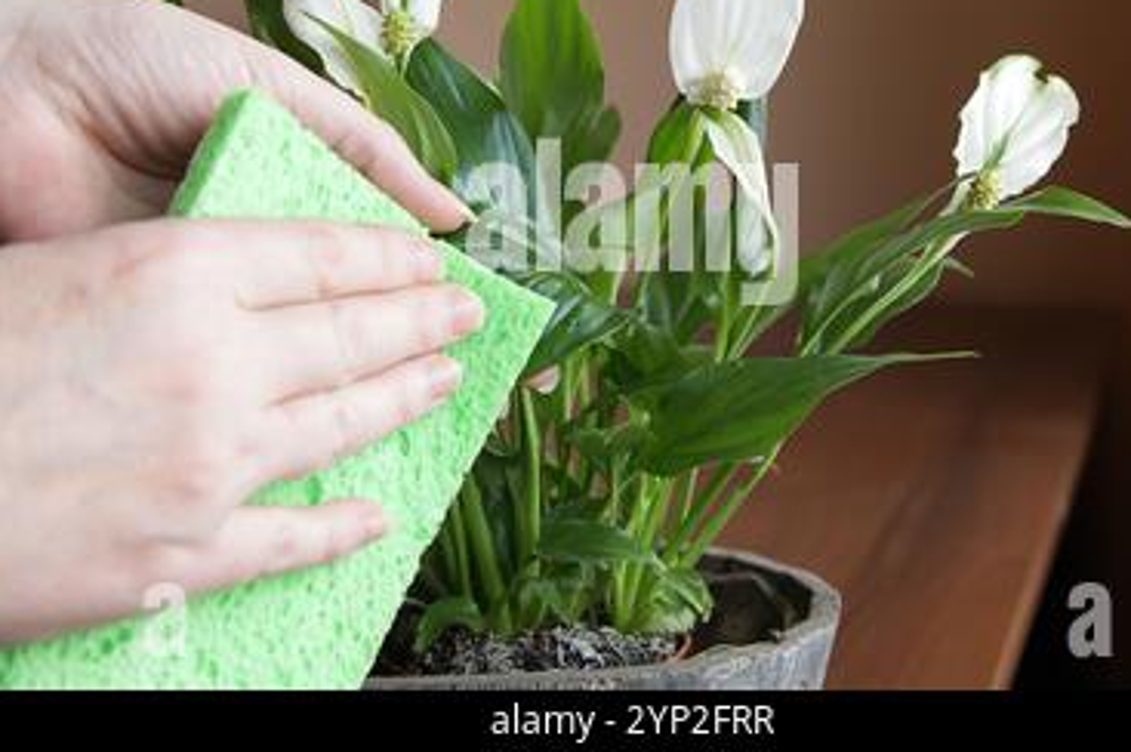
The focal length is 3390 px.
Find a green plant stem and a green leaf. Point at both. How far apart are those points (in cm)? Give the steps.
Green plant stem: at (531, 473), depth ≈ 95.1 cm
Green leaf: at (744, 405), depth ≈ 93.0 cm
Gap across the image ≈ 6.2 cm
Depth gap = 95.1 - 93.0 = 2.1 cm
Distance = √(gap across the image² + depth gap²) = √(6.2² + 2.1²) = 6.5 cm
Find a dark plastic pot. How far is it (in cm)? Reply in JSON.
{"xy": [725, 651], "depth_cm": 90.8}
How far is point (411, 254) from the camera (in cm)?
89.5
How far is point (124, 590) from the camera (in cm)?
82.9
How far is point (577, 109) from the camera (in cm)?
96.7
